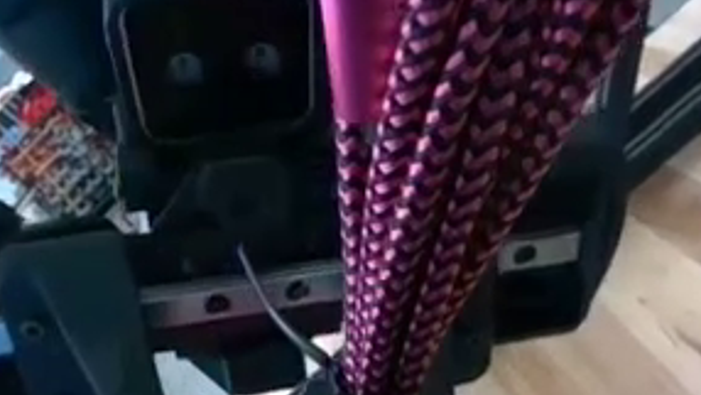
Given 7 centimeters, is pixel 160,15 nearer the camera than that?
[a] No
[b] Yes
a
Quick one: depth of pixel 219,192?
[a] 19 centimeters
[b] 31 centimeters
a
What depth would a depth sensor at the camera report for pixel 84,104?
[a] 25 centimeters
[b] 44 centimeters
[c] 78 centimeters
a
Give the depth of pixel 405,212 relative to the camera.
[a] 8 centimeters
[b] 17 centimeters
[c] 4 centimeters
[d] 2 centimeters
a
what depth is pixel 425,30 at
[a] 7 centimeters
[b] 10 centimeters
a
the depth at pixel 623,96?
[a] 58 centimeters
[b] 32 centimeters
a
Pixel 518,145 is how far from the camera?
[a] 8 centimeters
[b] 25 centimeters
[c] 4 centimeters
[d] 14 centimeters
a
